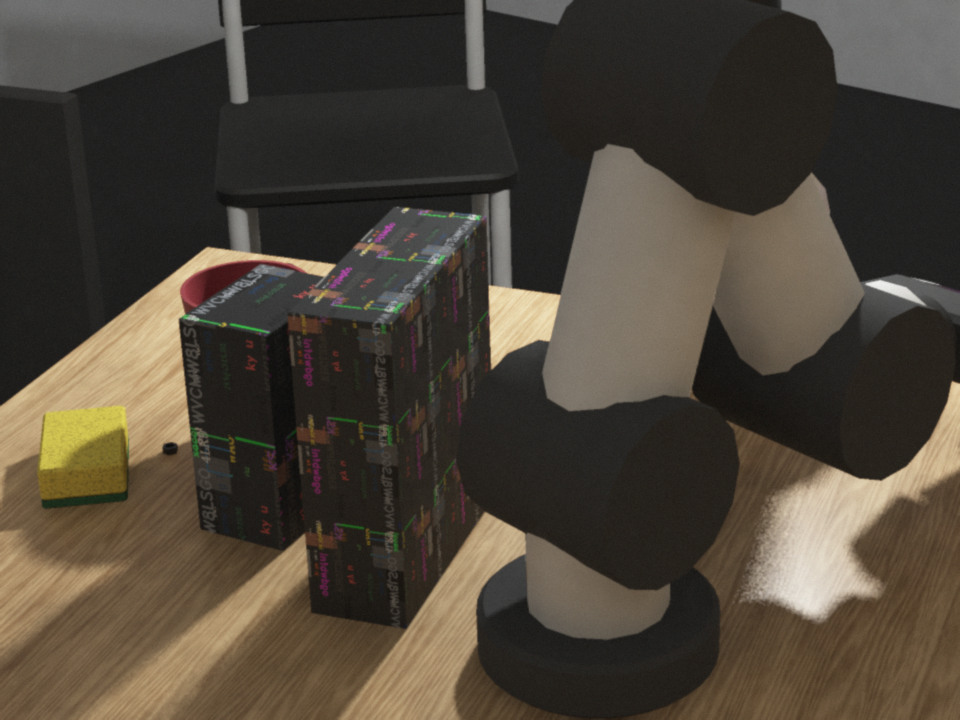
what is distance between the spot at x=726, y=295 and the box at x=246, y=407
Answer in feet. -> 1.0
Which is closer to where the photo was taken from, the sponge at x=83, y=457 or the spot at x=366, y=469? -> spot at x=366, y=469
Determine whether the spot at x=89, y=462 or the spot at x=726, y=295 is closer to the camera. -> spot at x=726, y=295
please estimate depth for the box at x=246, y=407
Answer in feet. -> 4.1
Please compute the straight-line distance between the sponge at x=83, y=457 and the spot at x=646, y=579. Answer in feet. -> 1.4
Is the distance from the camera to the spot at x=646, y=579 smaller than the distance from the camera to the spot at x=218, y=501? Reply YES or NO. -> YES
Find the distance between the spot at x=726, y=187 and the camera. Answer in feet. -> 3.4
